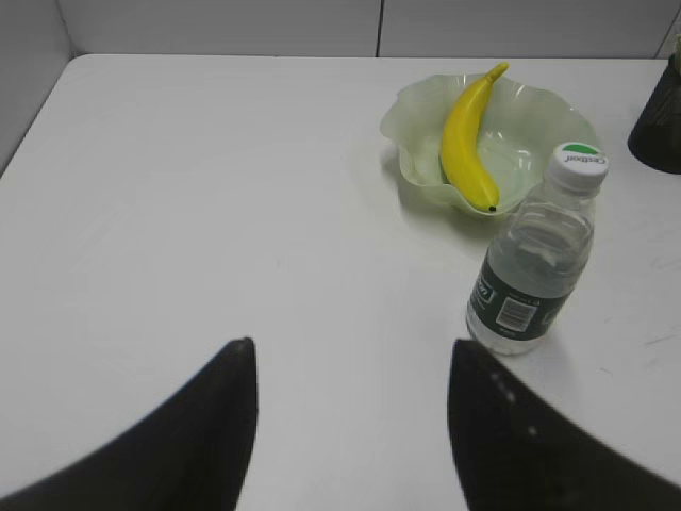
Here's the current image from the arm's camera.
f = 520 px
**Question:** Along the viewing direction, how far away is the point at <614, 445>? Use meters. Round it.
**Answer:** 0.36m

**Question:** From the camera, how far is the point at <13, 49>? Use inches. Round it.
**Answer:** 22in

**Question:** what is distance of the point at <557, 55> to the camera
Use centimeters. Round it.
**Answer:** 72cm

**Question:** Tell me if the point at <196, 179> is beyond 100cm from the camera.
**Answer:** no

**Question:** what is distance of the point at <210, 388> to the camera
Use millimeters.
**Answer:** 93mm

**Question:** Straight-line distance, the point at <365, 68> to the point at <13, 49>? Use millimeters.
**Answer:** 400mm

